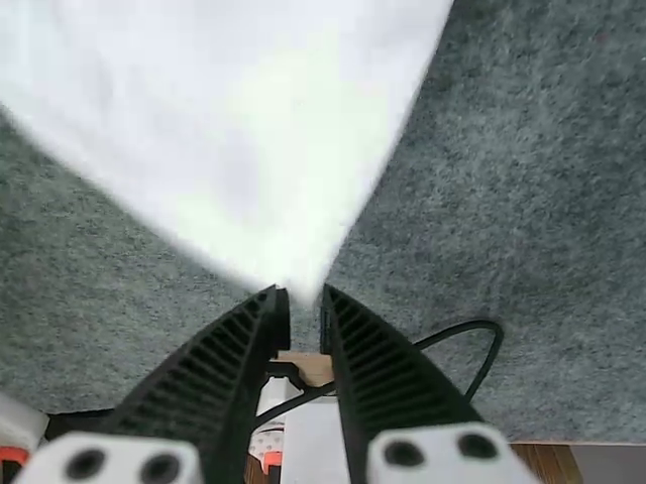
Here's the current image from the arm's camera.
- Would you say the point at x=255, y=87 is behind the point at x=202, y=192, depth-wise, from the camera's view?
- No
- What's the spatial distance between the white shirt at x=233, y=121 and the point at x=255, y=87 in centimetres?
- ~1.6 cm
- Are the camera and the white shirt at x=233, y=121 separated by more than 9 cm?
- Yes
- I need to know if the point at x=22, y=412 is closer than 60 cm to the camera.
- Yes
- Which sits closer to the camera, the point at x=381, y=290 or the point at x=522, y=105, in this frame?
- It looks like the point at x=522, y=105 is nearer.
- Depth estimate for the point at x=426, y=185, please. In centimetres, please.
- It's 17.2 cm away.
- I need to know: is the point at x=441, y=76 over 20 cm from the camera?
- No
